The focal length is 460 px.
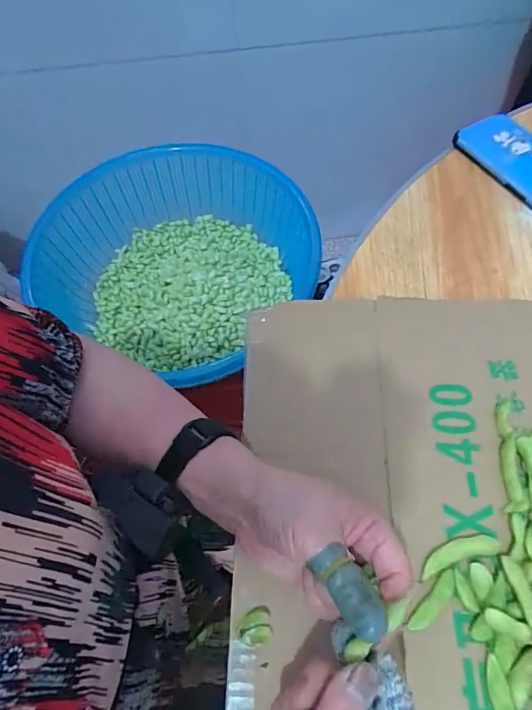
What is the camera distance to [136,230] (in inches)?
30.40

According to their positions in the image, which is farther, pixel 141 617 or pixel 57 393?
pixel 141 617

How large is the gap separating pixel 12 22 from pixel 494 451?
32.88 inches

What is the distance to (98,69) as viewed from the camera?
2.314 ft

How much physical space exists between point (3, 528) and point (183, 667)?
0.33m

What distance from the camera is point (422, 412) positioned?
0.38 meters

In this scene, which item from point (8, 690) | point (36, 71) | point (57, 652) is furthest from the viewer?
point (36, 71)

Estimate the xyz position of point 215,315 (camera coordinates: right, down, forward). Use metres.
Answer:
(-0.071, -0.056, 0.644)

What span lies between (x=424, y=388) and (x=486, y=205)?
231 mm

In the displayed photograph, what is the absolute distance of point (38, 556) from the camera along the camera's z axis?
265 millimetres

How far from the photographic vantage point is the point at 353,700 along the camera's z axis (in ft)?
0.72

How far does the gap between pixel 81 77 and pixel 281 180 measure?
370mm

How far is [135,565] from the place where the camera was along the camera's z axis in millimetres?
398

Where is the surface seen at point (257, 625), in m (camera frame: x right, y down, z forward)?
(-0.006, 0.183, 0.310)

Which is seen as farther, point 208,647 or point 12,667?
point 208,647

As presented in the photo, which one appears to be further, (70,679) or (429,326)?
(429,326)

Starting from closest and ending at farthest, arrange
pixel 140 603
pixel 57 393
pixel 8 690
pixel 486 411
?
pixel 8 690
pixel 57 393
pixel 486 411
pixel 140 603

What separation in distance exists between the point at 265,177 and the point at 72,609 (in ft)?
1.95

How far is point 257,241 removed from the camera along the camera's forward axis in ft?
2.54

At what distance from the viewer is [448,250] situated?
45.3cm

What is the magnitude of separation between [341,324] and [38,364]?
0.831 feet

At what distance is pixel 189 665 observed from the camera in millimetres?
483

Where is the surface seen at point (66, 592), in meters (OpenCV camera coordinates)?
(-0.122, 0.145, 0.280)
